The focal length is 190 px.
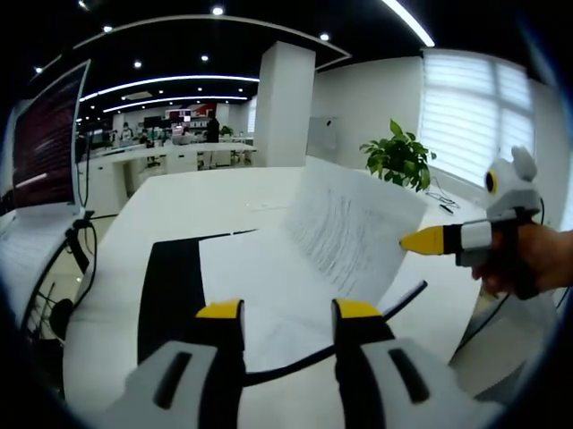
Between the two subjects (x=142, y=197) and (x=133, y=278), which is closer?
(x=133, y=278)

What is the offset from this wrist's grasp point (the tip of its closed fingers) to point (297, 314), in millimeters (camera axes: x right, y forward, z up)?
(9, 112, -76)

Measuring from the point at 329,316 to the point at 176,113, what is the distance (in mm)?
5233

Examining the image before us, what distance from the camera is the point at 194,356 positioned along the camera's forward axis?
0.151 feet

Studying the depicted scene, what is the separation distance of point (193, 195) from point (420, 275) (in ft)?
2.330

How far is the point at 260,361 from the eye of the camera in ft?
0.529

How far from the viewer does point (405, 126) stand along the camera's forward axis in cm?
204.8

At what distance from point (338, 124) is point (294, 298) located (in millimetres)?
3476

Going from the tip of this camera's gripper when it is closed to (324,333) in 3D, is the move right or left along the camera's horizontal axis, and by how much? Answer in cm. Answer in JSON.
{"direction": "right", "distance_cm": 4.2}

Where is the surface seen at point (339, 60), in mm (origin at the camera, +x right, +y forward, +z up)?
(985, 2630, 2969)

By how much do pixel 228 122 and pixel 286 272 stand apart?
704.8cm

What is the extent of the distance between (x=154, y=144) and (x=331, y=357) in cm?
580.9

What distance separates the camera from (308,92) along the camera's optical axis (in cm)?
260.8

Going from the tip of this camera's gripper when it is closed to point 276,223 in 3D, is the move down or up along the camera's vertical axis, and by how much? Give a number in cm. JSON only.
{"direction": "up", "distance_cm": 3.4}

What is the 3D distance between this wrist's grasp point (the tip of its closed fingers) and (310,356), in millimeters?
126

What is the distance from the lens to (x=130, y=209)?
0.458 m

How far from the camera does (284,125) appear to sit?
2.696 meters

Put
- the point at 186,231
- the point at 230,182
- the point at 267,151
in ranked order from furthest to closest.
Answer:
the point at 267,151, the point at 230,182, the point at 186,231

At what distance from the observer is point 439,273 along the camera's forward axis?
12.23 inches

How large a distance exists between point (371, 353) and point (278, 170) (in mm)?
1083

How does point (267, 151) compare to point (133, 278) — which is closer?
point (133, 278)

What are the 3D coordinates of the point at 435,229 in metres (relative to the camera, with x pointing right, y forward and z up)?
(0.134, 0.133, -0.014)

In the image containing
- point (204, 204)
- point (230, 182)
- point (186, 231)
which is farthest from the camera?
point (230, 182)

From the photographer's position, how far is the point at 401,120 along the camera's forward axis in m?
2.071

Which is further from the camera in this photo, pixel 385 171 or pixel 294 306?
pixel 385 171

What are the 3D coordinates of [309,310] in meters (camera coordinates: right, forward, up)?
(0.028, 0.234, -0.133)

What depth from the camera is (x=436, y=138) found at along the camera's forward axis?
5.537 ft
